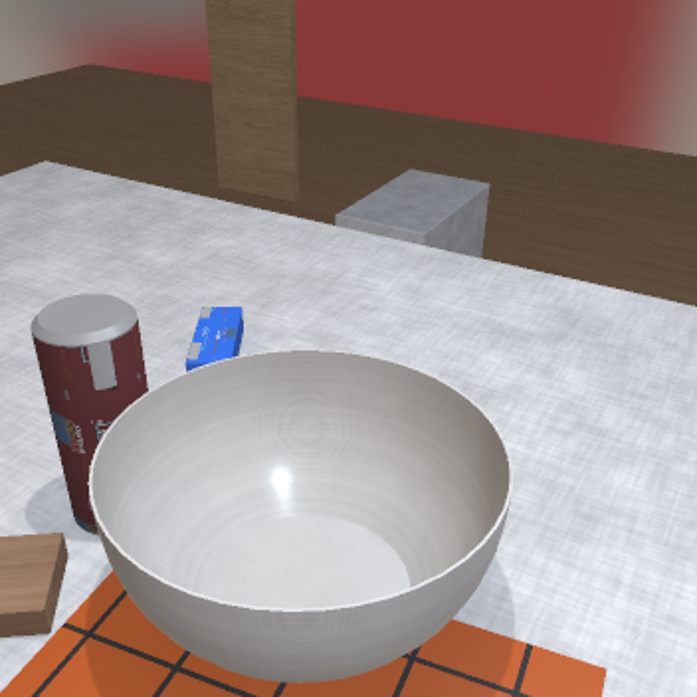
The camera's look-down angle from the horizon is 30°.
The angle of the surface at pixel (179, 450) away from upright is 19°.
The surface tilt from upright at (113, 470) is 6°.
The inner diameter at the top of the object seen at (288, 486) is 19.5 centimeters.
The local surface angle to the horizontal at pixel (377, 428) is 69°.
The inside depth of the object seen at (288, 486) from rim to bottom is 9.0 centimeters.
